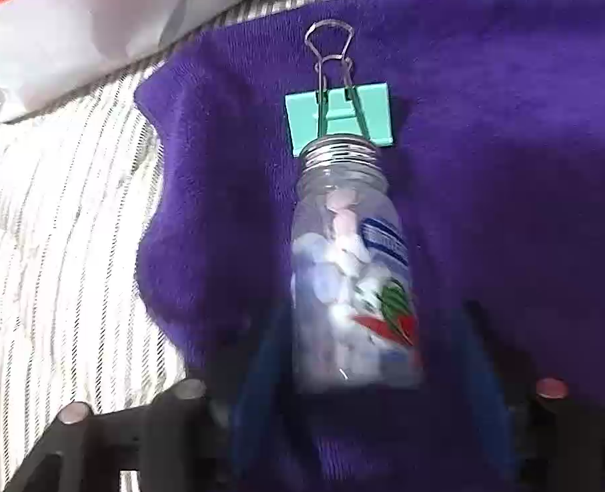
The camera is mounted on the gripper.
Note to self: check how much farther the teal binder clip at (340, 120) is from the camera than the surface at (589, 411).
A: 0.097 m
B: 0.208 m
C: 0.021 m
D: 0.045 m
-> A
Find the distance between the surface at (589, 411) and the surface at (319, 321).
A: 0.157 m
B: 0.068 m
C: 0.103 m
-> B
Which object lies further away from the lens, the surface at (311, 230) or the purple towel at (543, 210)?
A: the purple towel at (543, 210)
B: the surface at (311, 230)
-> A
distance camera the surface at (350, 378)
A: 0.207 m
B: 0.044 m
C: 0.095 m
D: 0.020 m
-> C
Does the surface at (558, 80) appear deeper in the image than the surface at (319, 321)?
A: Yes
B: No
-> A
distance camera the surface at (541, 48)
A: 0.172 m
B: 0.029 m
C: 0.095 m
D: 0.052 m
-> A
